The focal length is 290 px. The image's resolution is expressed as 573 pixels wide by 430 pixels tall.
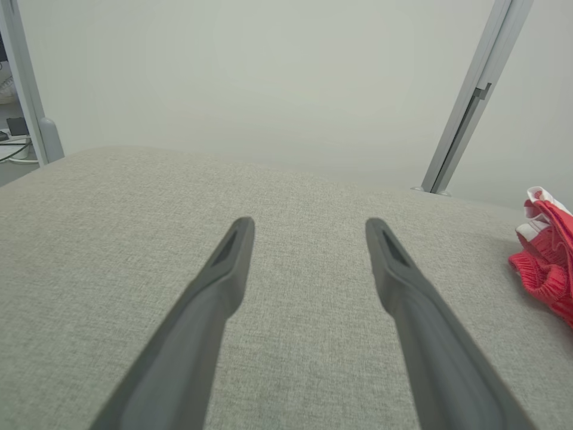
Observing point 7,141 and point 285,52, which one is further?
point 7,141

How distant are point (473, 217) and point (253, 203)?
27.9cm

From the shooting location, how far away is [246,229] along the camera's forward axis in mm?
98

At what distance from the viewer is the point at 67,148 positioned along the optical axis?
2.749 ft

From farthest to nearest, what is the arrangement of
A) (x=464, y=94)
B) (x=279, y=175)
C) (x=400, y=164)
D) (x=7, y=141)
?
(x=7, y=141), (x=400, y=164), (x=464, y=94), (x=279, y=175)

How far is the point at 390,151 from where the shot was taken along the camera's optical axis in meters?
0.670

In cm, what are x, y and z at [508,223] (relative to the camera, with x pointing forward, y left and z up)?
(35.3, -29.1, -1.2)

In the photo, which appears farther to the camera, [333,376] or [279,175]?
[279,175]

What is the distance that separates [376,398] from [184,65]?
71.0cm

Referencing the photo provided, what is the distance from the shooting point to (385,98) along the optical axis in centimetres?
60.8

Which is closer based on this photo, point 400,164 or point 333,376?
point 333,376

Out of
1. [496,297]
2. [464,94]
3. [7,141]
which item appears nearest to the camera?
[496,297]

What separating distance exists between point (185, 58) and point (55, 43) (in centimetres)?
31.1

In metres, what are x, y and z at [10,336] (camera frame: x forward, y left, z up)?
(0.187, 0.165, -0.073)

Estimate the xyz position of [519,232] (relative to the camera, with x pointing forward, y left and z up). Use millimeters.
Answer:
(264, -229, -18)

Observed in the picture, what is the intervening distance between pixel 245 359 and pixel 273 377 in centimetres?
2.1

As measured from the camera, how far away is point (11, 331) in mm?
189

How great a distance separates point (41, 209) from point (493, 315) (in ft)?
1.356

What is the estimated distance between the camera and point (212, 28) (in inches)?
23.73

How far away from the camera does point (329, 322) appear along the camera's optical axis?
0.678 ft

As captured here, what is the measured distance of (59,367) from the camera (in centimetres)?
17.5

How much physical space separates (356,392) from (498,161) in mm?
690

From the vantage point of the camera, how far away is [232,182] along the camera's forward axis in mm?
372
